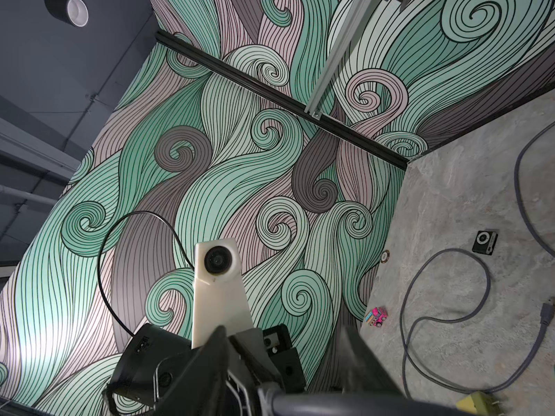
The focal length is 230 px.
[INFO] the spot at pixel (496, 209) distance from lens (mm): 433
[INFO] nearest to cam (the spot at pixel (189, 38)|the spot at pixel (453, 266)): spot at pixel (453, 266)
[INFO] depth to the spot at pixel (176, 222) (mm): 699
